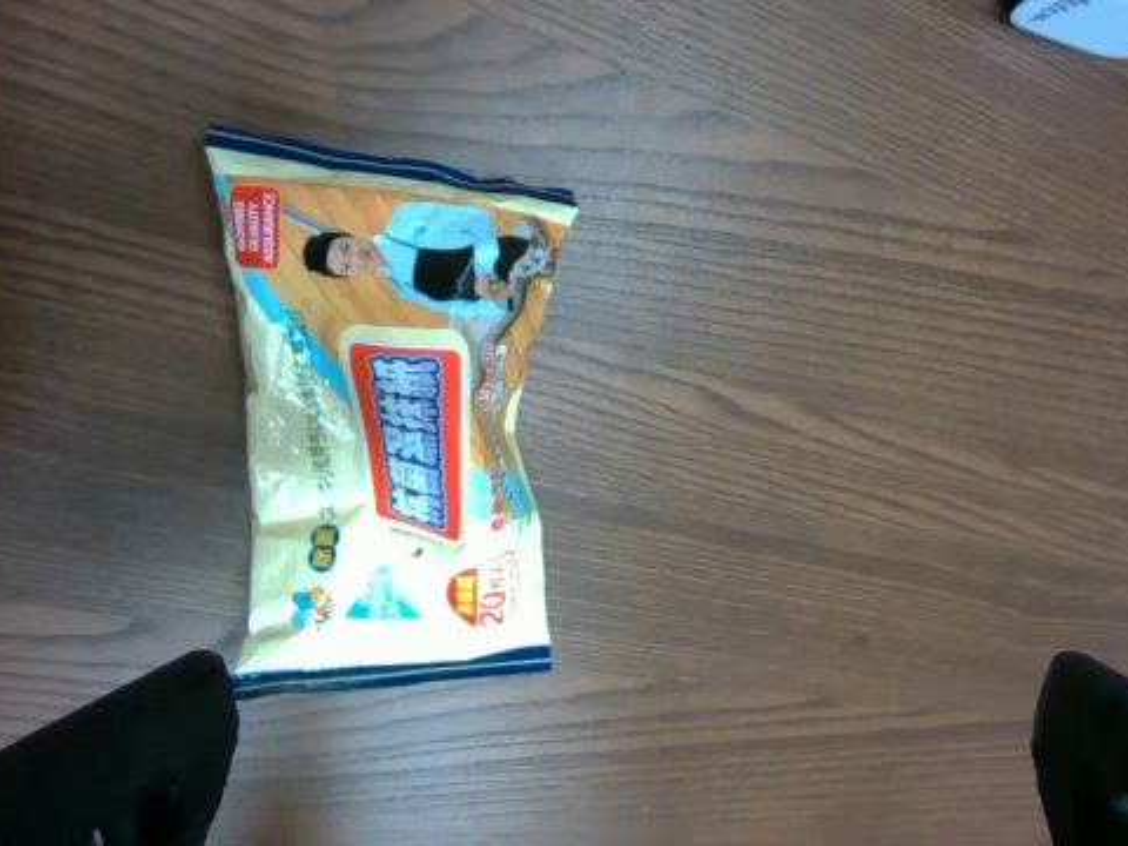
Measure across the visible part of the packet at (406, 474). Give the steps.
Actual size: about 21.7 cm
Edges: (390, 161), (417, 679)
Size in pixels = sqrt((417 - 390)^2 + (679 - 161)^2) = 519 px
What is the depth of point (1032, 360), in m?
0.43
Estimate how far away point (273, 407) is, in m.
0.30
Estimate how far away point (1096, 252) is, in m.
0.43
